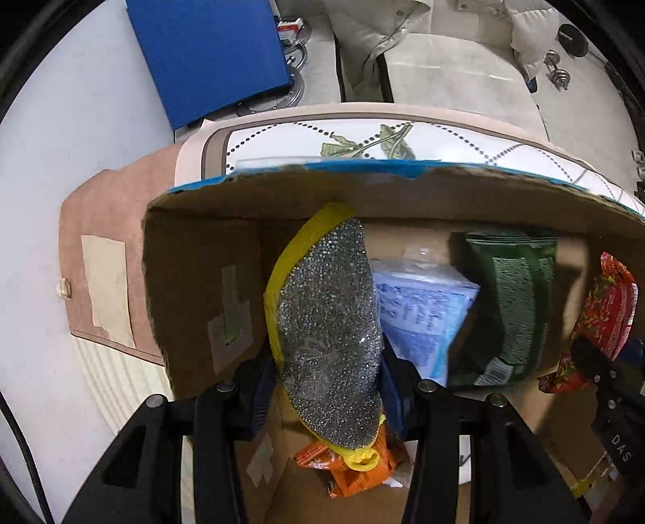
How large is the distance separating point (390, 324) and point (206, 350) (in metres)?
0.094

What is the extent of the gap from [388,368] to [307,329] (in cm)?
3.4

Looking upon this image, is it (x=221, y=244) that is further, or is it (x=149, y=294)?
(x=221, y=244)

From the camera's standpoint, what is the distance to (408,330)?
12.1cm

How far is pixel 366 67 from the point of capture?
1.455ft

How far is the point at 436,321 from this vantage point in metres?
0.117

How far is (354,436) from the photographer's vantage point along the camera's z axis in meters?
0.096

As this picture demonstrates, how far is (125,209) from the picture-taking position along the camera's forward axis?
0.192m

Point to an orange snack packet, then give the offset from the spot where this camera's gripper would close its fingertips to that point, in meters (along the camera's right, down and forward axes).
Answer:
(353, 475), offset (0.022, 0.109, 0.001)

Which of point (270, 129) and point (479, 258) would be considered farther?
point (270, 129)

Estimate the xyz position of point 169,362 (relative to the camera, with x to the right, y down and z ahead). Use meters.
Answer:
(-0.059, 0.034, 0.077)

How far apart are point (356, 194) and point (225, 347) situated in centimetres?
9.8

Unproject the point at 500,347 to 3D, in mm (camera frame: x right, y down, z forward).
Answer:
(109, 46, 118)

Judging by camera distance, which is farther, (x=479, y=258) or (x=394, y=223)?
(x=394, y=223)

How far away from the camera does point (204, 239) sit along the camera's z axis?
3.89 inches

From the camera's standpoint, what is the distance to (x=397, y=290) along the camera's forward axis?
0.121m

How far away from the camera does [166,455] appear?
0.155 feet

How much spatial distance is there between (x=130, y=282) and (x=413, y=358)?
268 millimetres
